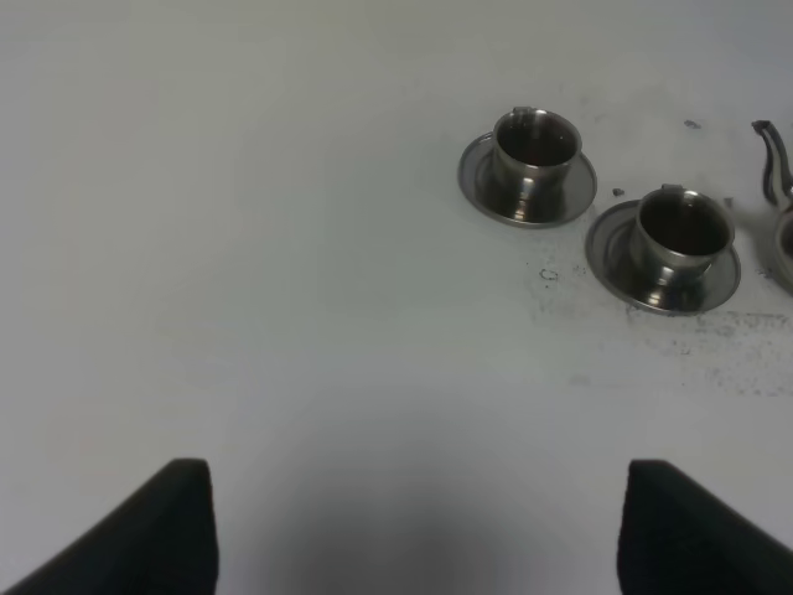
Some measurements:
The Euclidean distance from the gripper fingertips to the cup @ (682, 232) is 386 millimeters.
